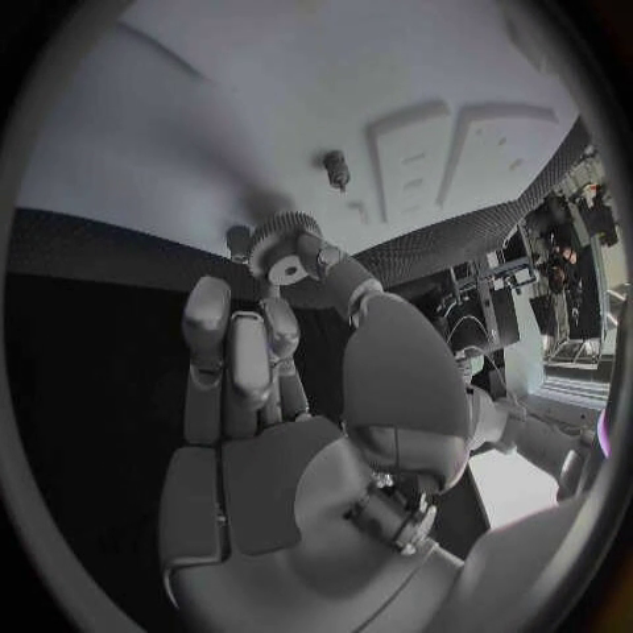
Prompt: Depth to the short peg located at (336,164), please. I need it in cm. No need to be exact. Don't use digits.
Response: Nine centimetres

Prompt: Of the spot at (285,178) and the spot at (384,255), is the latter farther from the camera?
Response: Yes

